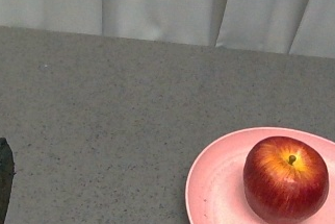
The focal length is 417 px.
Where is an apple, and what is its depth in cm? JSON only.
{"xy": [284, 181], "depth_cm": 37.3}
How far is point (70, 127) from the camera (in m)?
0.530
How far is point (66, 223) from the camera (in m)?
0.409
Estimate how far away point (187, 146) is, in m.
0.511
